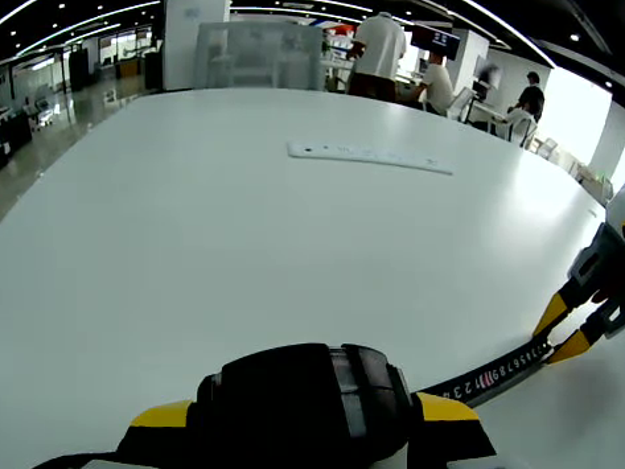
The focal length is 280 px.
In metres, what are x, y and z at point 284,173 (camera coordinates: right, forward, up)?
(-0.034, 0.336, 0.074)

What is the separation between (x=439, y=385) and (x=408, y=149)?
0.440 metres

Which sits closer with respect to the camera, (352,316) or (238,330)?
(238,330)

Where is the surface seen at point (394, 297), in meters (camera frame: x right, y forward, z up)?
(0.063, 0.206, -0.048)

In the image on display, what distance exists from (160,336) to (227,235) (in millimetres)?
107

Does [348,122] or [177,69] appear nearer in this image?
[348,122]

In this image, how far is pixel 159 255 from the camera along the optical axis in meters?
0.206

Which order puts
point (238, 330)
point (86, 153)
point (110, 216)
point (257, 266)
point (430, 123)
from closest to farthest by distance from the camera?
1. point (238, 330)
2. point (257, 266)
3. point (110, 216)
4. point (86, 153)
5. point (430, 123)

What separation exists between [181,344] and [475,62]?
16.237ft

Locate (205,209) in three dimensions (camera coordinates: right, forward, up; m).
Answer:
(-0.104, 0.261, 0.026)

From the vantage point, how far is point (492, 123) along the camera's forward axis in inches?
110.81

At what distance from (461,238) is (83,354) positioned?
0.366 m

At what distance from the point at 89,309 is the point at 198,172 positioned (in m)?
0.210

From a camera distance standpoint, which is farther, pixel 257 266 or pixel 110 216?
pixel 110 216

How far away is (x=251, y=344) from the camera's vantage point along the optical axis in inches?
6.32

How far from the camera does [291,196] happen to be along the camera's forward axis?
0.972ft

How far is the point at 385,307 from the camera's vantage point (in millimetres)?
197

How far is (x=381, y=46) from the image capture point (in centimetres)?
276.2

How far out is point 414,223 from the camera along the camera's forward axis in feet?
0.952

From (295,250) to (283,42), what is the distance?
0.983 meters

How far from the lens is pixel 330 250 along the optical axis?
9.38 inches

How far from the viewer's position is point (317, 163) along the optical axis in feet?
1.218

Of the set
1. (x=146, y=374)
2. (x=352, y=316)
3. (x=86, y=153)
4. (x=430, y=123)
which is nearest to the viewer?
(x=146, y=374)
